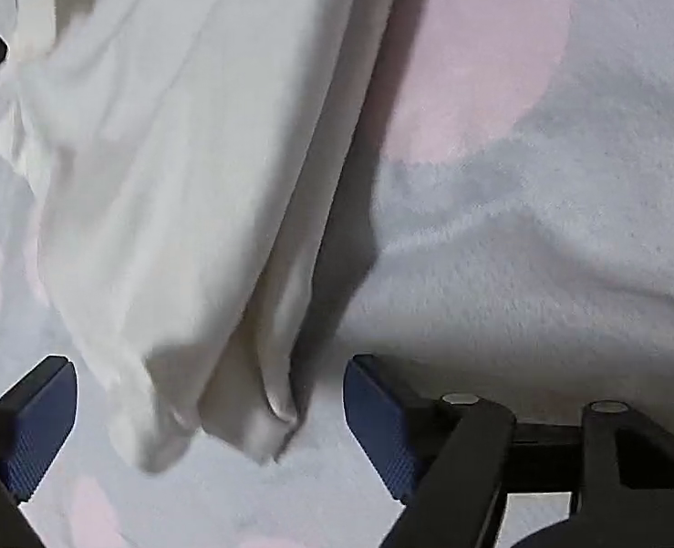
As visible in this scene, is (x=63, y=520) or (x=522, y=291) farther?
(x=63, y=520)

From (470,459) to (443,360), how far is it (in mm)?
53

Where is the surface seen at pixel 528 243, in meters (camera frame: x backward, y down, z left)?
(-0.128, -0.005, -0.037)

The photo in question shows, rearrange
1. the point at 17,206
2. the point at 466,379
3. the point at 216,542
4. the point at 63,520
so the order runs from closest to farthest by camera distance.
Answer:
the point at 466,379
the point at 216,542
the point at 63,520
the point at 17,206

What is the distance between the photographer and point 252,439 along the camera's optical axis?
180 mm

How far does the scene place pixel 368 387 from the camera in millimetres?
128

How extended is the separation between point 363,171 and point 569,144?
5.6 cm

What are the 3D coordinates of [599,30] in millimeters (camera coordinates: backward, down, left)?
(-114, -43, -50)

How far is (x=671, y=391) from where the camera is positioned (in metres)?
0.104

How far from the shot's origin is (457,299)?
0.461 feet

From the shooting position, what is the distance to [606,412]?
0.102m

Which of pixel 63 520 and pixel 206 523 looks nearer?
pixel 206 523

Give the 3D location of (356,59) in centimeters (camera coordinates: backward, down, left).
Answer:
(-15.2, -4.9, -0.5)

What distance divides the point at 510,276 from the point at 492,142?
0.089 feet

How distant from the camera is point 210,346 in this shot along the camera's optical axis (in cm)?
15.9

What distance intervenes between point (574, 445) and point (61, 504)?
0.312 m

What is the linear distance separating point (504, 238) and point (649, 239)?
0.031 metres

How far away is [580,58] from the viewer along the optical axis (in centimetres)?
11.7

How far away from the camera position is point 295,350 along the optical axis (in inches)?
7.12

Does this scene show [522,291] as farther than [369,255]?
No

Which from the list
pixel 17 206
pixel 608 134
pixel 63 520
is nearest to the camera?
pixel 608 134

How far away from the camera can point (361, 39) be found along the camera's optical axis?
0.151 m

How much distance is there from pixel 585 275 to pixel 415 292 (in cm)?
4.2
